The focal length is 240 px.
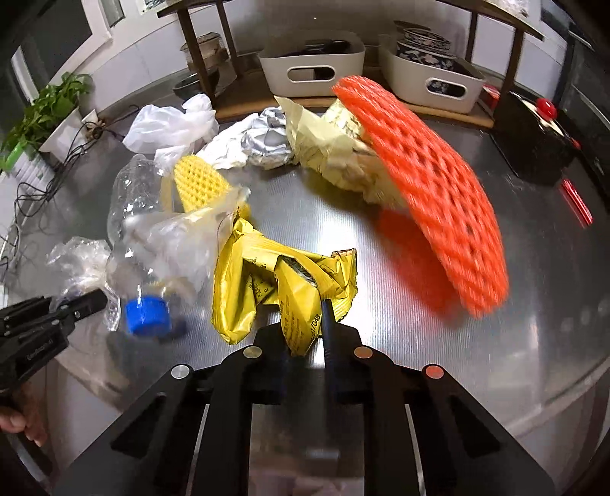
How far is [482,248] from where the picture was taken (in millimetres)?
88

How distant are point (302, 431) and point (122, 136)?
0.53m

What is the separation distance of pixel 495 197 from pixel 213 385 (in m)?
0.26

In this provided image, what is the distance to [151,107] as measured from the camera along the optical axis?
18.3 centimetres

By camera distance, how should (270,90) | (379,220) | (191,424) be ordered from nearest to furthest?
(191,424)
(379,220)
(270,90)

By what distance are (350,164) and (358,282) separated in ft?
0.25

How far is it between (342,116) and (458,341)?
0.17 meters

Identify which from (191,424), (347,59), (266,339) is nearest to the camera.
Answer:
(191,424)

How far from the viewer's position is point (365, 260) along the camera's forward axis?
157 mm

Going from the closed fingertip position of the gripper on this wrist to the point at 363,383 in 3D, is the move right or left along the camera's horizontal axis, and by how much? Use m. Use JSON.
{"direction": "right", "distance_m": 0.018}

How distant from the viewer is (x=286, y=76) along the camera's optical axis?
236 millimetres

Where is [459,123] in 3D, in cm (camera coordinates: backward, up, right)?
(-22.9, 17.2, 20.9)

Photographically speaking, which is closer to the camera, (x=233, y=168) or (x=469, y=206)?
(x=469, y=206)

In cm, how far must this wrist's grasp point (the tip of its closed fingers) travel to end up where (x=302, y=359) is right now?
2.9

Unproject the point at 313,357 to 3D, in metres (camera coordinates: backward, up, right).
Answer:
(-0.131, -0.064, 0.006)

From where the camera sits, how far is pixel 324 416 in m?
0.11

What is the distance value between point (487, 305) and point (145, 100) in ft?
2.37

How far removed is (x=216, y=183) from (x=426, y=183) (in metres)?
0.15

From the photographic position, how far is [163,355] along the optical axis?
13.8 centimetres

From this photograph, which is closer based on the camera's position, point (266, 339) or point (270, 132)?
point (266, 339)

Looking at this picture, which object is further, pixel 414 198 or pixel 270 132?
pixel 270 132

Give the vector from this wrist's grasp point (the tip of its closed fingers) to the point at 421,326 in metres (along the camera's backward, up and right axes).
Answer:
(-0.002, -0.011, 0.074)

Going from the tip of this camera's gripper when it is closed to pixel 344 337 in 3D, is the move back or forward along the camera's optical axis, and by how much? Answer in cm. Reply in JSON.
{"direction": "back", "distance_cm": 4.3}

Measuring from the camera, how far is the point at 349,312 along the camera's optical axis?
142 mm

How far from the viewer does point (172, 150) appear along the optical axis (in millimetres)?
201

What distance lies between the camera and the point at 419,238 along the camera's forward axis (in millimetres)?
160

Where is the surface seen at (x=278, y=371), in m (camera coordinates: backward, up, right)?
(-0.071, -0.040, -0.009)
